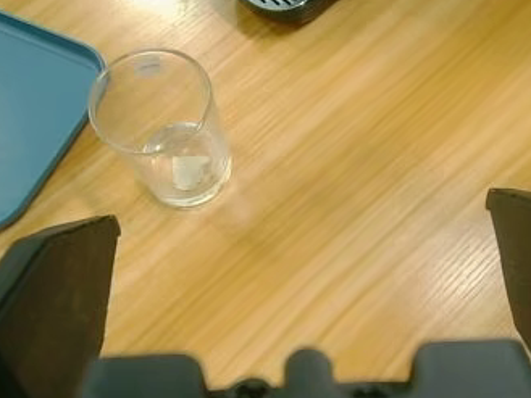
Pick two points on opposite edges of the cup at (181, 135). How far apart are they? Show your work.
Actual size ~ 10.0 cm
Edge pixels: (113, 61), (223, 180)
Apparent size = sqrt((223 - 113)**2 + (180 - 61)**2) = 162 px
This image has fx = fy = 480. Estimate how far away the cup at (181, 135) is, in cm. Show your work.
Distance = focal length * actual size / apparent size = 480 * 10.0 / 162 = 29.6 cm
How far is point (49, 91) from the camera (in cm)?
37.7
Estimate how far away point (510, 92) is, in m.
0.363
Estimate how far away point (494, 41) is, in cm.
37.7
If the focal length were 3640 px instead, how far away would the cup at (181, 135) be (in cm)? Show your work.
Distance = focal length * actual size / apparent size = 3640 * 10.0 / 162 = 224.7 cm
